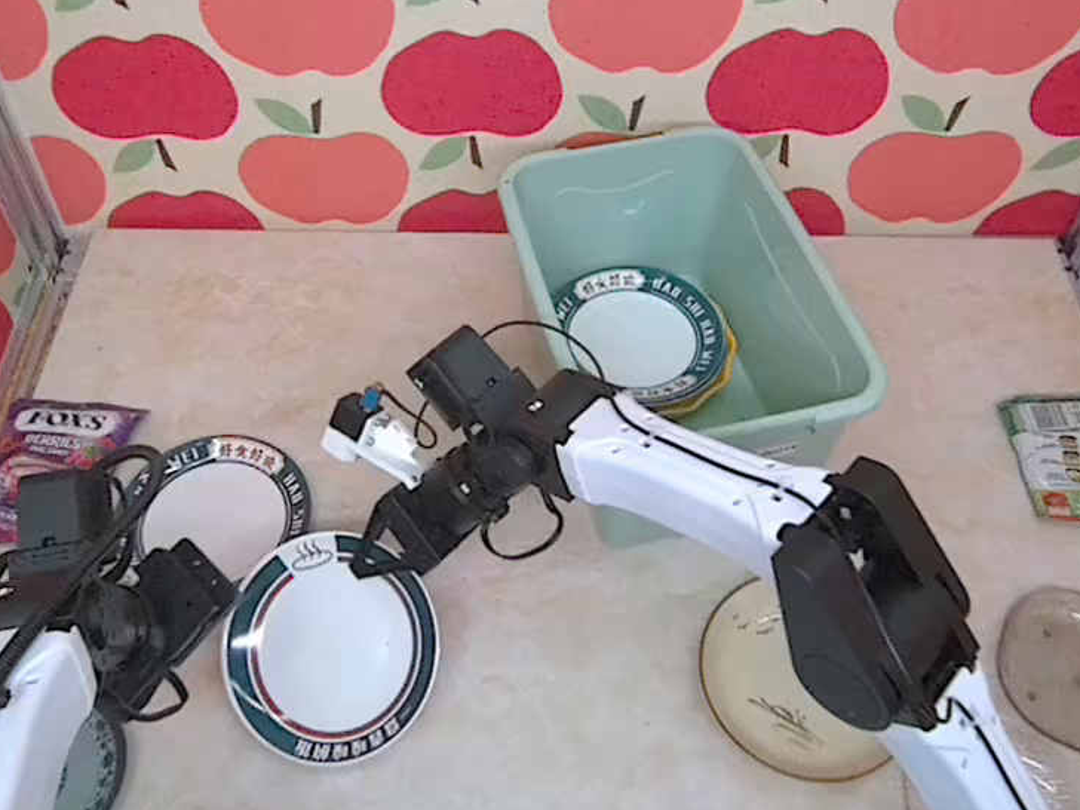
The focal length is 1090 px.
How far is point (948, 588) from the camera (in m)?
0.616
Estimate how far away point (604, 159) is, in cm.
104.9
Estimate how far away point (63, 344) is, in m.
1.158
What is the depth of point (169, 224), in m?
1.247
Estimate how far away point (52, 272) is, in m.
1.251
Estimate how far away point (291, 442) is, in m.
1.063
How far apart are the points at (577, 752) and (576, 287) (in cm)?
47.8
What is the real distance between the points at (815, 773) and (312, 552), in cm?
43.3
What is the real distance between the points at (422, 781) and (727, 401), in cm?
47.1
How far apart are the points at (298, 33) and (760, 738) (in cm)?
77.2
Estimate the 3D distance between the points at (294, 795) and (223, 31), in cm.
70.4
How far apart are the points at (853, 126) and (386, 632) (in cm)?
72.2
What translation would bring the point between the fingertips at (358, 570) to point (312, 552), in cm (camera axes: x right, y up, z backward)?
-3.8, 1.5, 0.0
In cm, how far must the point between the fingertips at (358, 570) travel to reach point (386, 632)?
5.7
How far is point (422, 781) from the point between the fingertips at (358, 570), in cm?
17.2
